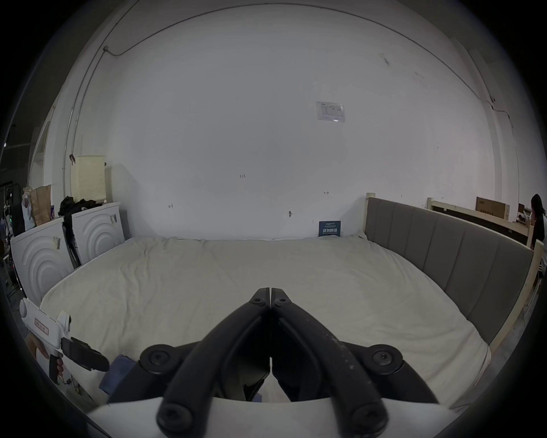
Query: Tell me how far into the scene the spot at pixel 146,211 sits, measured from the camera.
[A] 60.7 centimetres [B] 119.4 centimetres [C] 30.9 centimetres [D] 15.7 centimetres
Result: B
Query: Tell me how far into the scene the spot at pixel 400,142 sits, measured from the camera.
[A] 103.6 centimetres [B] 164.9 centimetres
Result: A
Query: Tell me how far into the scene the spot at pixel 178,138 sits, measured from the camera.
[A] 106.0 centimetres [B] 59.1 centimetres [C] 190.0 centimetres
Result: A
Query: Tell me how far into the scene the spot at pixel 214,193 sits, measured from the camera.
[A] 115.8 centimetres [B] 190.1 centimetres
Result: A
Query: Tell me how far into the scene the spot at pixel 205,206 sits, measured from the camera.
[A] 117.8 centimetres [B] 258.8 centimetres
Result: A
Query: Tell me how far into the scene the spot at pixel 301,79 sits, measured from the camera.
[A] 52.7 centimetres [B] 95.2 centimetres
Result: B
